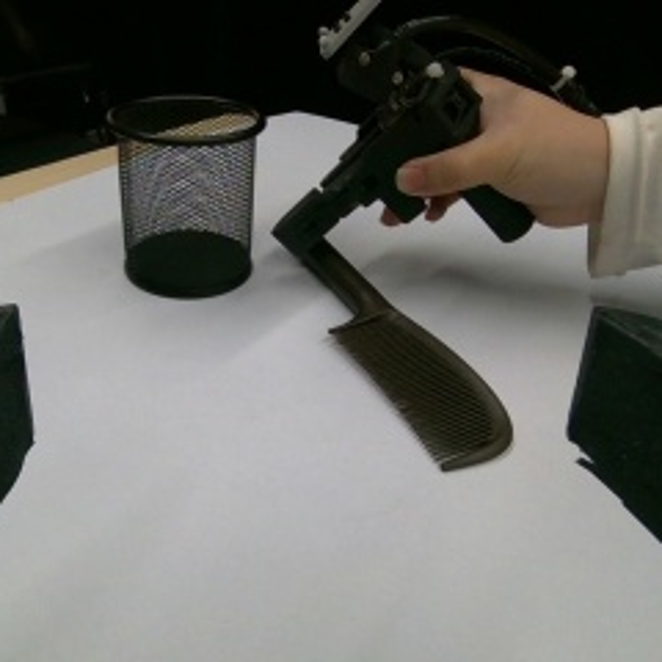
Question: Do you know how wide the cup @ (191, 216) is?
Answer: 7.4 centimeters

